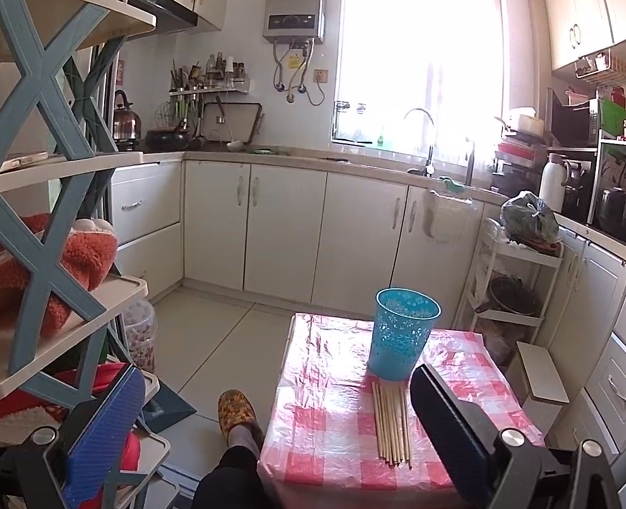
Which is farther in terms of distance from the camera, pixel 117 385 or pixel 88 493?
pixel 117 385

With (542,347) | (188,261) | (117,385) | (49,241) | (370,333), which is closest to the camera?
(117,385)

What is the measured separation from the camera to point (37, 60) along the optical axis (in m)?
0.145

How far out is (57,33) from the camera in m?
0.155

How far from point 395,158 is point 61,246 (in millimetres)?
1914

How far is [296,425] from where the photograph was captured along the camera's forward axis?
1.560 ft

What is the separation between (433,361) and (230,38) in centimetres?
214.1

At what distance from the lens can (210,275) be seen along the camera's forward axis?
1726mm

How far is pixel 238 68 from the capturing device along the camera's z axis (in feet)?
5.920

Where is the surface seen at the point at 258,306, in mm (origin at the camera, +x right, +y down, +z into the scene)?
(-284, 275, 1711)

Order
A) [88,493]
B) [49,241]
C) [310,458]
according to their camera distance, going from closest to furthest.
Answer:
1. [88,493]
2. [49,241]
3. [310,458]

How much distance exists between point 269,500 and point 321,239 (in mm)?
1245

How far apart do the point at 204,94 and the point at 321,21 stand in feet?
2.802

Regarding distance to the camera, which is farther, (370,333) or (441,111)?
(441,111)

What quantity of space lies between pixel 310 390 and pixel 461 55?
2094 mm

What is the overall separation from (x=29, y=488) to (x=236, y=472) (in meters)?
0.485

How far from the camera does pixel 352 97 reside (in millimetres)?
1863

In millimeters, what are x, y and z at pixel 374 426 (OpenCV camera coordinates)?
(110, 285, 496)

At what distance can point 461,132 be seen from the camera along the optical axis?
1797 millimetres

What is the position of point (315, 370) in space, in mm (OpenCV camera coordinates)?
(7, 228, 628)

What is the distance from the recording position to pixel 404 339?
0.588 meters

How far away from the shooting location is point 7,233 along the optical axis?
16.5 centimetres
